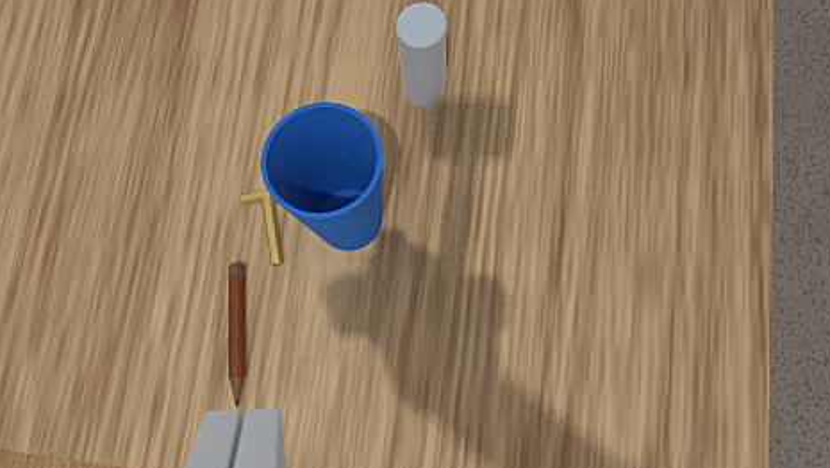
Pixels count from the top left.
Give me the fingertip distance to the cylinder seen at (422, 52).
12.6 inches.
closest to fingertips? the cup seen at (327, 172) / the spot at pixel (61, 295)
The cup seen at (327, 172).
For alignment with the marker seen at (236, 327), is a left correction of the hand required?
Yes.
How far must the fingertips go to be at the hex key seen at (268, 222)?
12.8 inches.
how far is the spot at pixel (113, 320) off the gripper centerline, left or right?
6.0 inches left.
